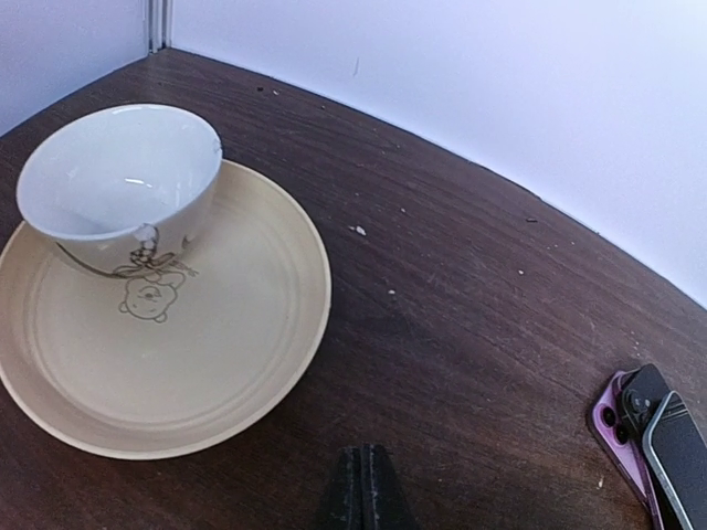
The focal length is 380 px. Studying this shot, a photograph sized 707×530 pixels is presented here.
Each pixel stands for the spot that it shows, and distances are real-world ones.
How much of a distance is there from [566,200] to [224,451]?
1.389 feet

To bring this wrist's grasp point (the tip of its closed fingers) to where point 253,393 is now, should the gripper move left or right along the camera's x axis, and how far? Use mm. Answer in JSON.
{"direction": "left", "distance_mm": 51}

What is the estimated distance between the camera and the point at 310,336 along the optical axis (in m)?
0.180

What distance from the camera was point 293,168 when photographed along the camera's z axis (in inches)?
11.76

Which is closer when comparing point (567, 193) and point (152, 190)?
point (152, 190)

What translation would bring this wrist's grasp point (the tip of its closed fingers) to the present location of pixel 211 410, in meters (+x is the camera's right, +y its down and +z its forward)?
(-0.071, 0.015, 0.065)

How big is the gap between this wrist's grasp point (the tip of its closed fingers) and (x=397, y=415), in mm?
105

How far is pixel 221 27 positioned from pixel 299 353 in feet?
1.494

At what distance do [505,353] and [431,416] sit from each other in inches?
2.95

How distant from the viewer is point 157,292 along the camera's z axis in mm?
193

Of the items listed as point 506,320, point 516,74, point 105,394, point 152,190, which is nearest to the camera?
point 105,394

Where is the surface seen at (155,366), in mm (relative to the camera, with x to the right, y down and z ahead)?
(-104, 53, 167)

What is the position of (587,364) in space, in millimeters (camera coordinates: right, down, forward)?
(177, 79, 247)

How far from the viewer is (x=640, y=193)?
13.74 inches

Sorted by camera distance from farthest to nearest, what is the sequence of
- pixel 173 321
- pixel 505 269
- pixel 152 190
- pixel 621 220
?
pixel 621 220
pixel 505 269
pixel 152 190
pixel 173 321

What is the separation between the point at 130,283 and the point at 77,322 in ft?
0.132

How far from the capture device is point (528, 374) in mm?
228

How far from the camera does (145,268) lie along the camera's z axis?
0.169m

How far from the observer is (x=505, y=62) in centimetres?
33.0

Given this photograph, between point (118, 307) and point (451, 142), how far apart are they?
37.2 cm

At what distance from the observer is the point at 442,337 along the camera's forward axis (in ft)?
0.759

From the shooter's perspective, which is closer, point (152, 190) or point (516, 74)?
point (152, 190)

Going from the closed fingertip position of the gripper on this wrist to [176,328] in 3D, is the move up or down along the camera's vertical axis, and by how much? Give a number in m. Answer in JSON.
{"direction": "up", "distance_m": 0.019}

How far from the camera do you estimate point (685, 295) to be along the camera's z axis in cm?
36.5

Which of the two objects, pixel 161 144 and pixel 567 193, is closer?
pixel 161 144

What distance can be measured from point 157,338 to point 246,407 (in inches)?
2.61

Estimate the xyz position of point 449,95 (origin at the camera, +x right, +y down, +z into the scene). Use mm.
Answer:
(99, -184, 377)
